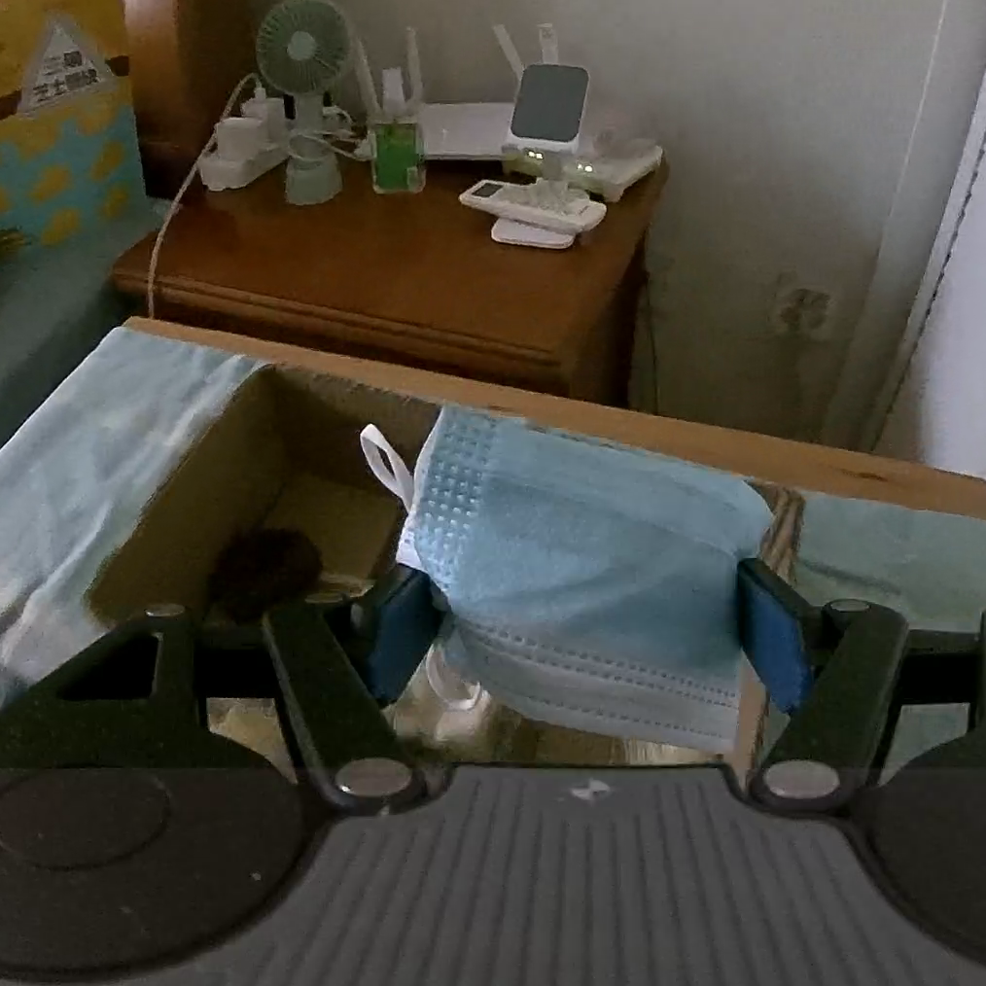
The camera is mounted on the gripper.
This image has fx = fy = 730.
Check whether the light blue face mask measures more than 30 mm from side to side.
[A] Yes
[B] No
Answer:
[A]
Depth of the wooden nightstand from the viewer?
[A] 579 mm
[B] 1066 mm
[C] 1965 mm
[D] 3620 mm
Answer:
[A]
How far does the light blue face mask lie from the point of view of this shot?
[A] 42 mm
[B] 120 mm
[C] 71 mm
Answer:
[B]
